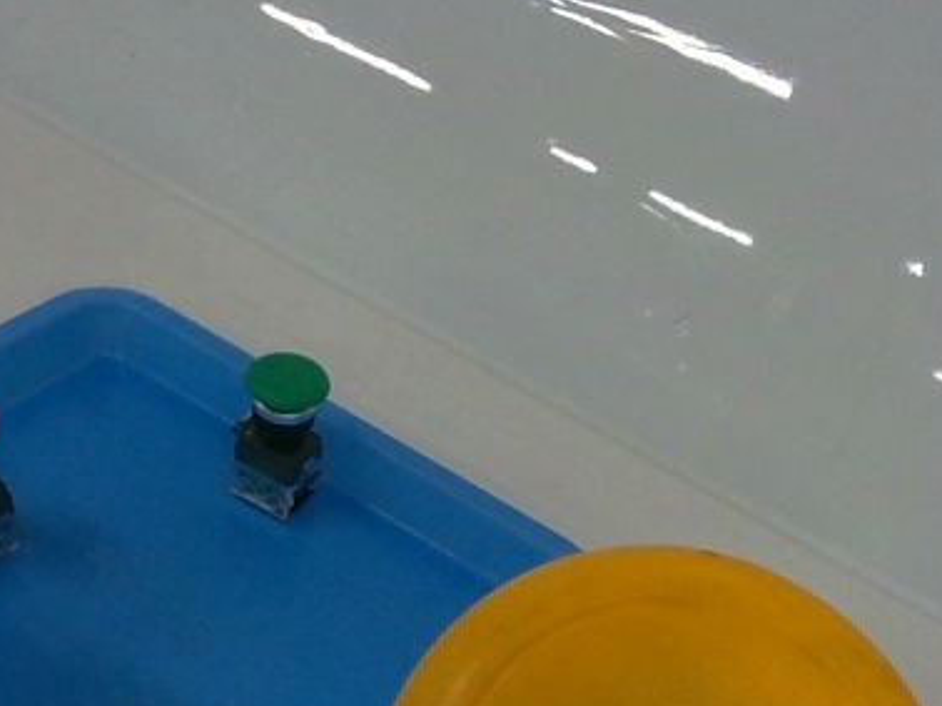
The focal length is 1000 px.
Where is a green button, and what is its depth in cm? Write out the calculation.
Location: (285, 382)
Endpoints: (245, 384), (330, 384)
Apparent size = 330 − 245 = 85 px
Actual size ≈ 3.7 cm
Distance from the camera = focal length × actual size ÷ apparent size = 1000 × 3.7 ÷ 85 = 43.5 cm
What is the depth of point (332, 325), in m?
0.613
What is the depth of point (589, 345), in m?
0.612
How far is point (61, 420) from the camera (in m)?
0.494
